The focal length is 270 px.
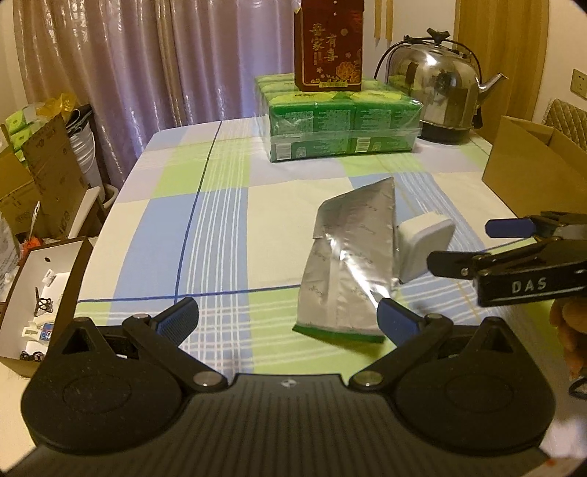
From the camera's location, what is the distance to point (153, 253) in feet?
0.919

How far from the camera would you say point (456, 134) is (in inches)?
18.51

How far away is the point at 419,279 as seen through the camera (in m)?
0.250

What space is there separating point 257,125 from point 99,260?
397mm

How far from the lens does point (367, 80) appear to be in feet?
1.594

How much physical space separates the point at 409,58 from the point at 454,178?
0.262 meters

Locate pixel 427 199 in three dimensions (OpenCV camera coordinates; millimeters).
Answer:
(193, -48, 345)

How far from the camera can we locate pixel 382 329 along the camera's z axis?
122 mm

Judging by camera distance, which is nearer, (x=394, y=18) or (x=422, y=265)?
(x=422, y=265)

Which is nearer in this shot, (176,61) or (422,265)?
(422,265)

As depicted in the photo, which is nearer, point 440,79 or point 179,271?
point 179,271

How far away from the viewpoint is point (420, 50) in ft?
1.373

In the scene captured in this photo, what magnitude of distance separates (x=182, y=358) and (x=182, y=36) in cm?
136.9

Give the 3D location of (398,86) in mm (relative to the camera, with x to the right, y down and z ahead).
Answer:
(224, -301, 469)

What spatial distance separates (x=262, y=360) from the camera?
19.8cm

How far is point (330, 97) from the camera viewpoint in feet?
1.255

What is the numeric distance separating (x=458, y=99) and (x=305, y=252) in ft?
1.569

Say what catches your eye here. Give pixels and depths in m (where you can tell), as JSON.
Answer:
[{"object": "crumpled silver foil pouch", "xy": [349, 264], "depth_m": 0.210}, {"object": "open cardboard box", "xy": [532, 173]}, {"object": "red gift box", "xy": [328, 48], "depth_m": 0.347}, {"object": "wrapped green tissue pack", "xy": [341, 125], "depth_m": 0.383}, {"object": "steel kettle", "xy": [437, 92], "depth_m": 0.436}]
